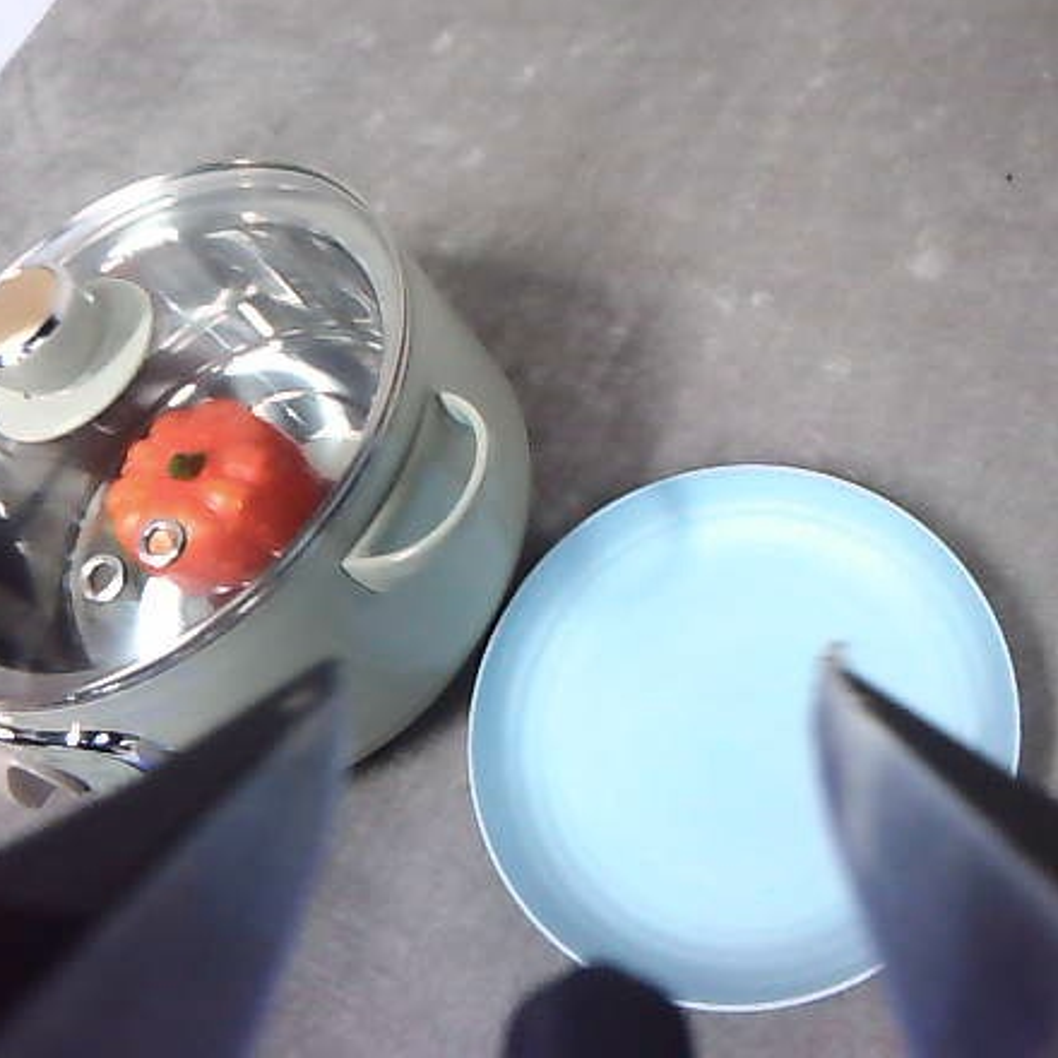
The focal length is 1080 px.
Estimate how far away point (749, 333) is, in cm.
49.7
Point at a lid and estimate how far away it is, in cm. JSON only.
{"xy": [195, 337], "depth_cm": 49.5}
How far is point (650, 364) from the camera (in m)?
0.508
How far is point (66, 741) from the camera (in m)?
0.367
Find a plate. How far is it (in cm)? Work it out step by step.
Pixel: (640, 746)
Opposite edges: (572, 957), (888, 503)
Apparent span = √((888 − 572)² + (957 − 503)²) = 553 px
Physical span ≈ 19.8 cm
Depth = focal length × physical span ÷ apparent span = 1080 × 19.8 ÷ 553 = 38.7 cm
